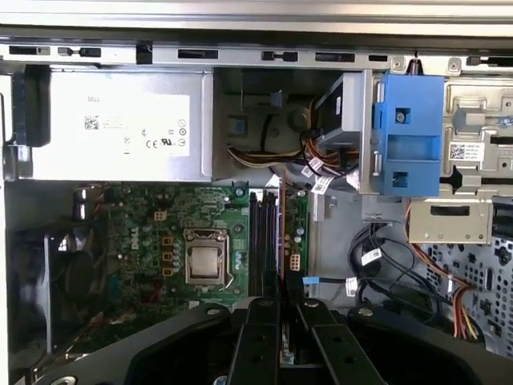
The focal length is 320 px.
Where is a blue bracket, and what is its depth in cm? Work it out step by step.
Position in the image: (409, 116)
Opposite edges: (405, 195), (410, 75)
Size in the image = √((410 - 405)² + (195 - 75)²) = 120 px
True size ≈ 8.1 cm
Depth = focal length · true size / size in the image = 320 · 8.1 / 120 = 21.6 cm
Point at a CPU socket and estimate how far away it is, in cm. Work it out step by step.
Position in the image: (207, 261)
Opposite edges: (207, 229), (209, 285)
Size in the image = √((209 - 207)² + (285 - 229)²) = 56 px
True size ≈ 6.6 cm
Depth = focal length · true size / size in the image = 320 · 6.6 / 56 = 37.7 cm
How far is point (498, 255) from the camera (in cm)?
27.1
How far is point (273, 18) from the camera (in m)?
0.203
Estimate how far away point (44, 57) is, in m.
0.210
